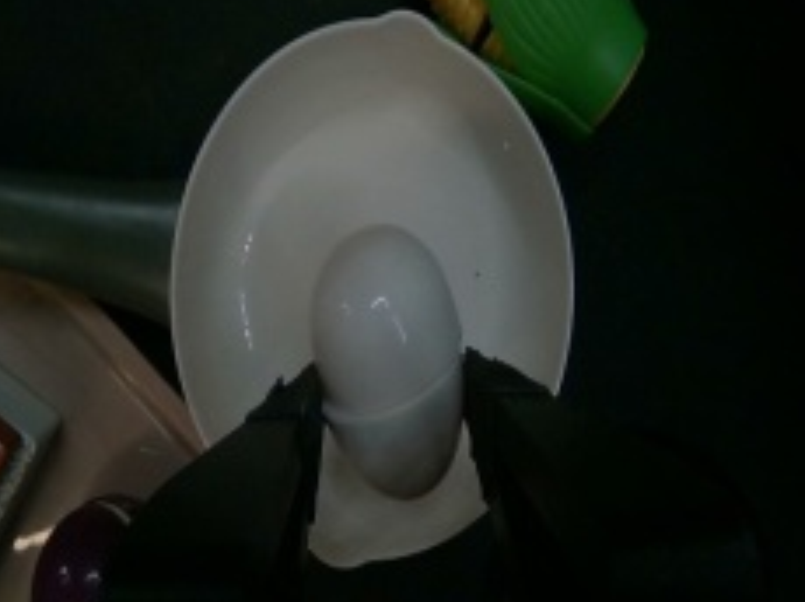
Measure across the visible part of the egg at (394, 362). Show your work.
Actual size ≈ 3.3 cm
Endpoints: (316, 362), (460, 362)
Size in pixels = 460 - 316 = 144 px
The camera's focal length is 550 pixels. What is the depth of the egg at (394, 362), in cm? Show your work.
Depth = focal length × actual size / size in pixels = 550 × 3.3 / 144 = 12.6 cm
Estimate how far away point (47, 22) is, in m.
0.160
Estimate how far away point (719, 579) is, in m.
0.071
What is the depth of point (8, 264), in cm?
14.7
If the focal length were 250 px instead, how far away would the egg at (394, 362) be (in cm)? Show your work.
Depth = focal length × actual size / size in pixels = 250 × 3.3 / 144 = 5.7 cm
